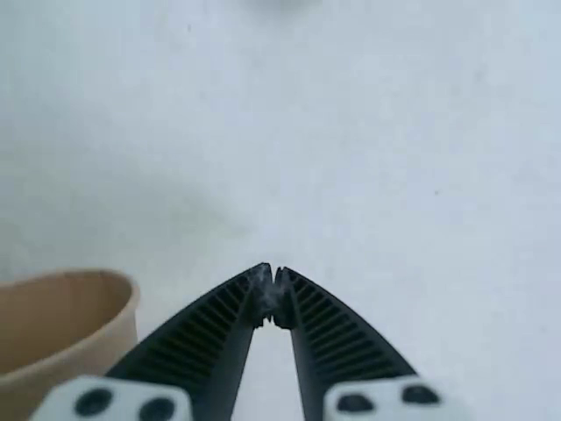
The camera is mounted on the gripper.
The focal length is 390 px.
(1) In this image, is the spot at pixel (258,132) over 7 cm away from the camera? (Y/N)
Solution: Y
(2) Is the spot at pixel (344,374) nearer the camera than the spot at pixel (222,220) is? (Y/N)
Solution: Y
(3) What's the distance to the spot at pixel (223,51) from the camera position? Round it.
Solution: 16 cm
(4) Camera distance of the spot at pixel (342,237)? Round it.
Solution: 18 cm
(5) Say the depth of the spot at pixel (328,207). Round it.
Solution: 18 cm
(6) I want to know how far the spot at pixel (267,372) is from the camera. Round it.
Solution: 19 cm
